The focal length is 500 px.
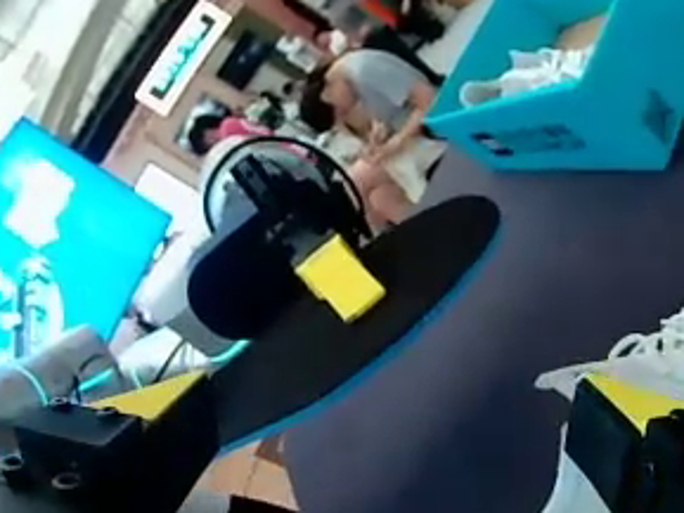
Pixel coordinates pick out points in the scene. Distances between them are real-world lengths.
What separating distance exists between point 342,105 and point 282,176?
5.836ft

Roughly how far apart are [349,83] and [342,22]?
3.766m

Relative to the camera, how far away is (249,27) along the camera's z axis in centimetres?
622.1

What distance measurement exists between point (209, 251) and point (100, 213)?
50.51 inches

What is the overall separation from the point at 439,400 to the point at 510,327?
0.133m

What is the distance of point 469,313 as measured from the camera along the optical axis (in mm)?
628

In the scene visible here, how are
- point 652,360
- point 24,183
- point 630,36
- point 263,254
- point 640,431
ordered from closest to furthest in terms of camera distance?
point 640,431 → point 652,360 → point 263,254 → point 630,36 → point 24,183

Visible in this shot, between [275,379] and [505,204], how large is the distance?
552 mm

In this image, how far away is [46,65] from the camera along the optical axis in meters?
4.997

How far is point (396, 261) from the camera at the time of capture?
235 mm

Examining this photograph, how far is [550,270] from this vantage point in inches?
20.46

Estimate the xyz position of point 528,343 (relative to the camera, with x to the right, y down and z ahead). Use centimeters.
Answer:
(19.5, 9.6, 49.7)

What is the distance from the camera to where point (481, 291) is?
63.0cm

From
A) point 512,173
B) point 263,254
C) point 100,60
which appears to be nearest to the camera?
point 263,254

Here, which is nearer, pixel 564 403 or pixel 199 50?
pixel 564 403

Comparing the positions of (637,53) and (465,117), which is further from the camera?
(465,117)

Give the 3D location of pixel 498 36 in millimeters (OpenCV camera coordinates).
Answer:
(252, -358, 729)

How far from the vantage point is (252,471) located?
3014 mm

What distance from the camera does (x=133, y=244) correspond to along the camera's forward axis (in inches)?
55.94

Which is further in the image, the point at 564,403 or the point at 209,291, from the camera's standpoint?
the point at 564,403

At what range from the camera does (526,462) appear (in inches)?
16.36

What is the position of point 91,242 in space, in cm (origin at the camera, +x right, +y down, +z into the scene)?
(-76.5, -2.5, 138.4)

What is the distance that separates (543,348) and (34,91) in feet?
20.983
